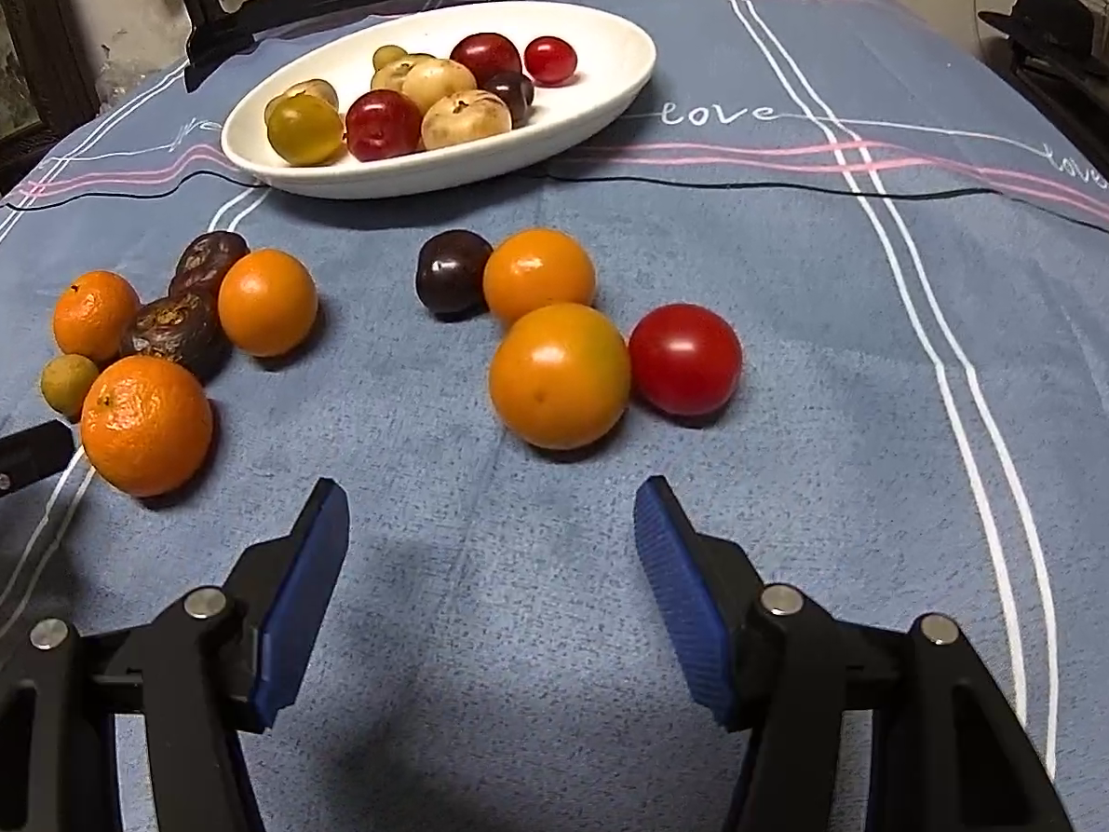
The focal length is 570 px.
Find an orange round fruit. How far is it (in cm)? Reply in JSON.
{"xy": [148, 414], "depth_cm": 14.8}
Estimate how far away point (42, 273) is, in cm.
29.2
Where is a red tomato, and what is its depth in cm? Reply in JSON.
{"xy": [686, 351], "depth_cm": 14.5}
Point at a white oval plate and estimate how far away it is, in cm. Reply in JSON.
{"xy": [614, 52], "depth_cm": 31.4}
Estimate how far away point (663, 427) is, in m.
0.156
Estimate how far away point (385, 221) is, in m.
0.251
